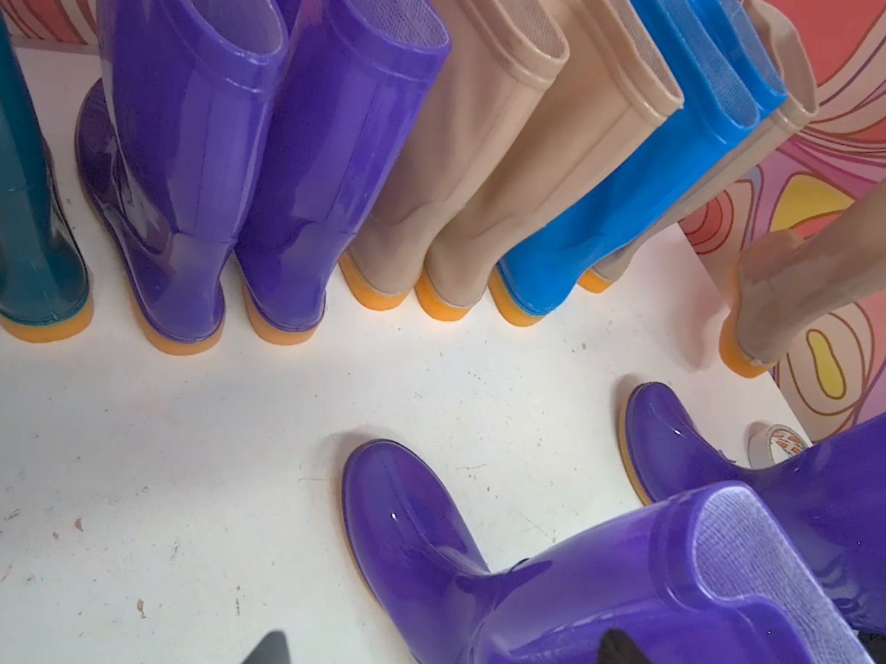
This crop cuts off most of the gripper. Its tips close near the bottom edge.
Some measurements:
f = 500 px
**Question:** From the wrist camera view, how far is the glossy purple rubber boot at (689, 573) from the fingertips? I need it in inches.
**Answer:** 3.8 inches

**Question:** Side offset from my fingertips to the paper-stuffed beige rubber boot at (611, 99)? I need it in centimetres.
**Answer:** 10.5 centimetres right

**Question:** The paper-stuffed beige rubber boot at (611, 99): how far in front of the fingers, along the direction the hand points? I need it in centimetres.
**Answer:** 28.8 centimetres

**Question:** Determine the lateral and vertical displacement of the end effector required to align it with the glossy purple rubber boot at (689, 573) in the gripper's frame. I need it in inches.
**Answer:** 3.0 inches right; 1.2 inches down

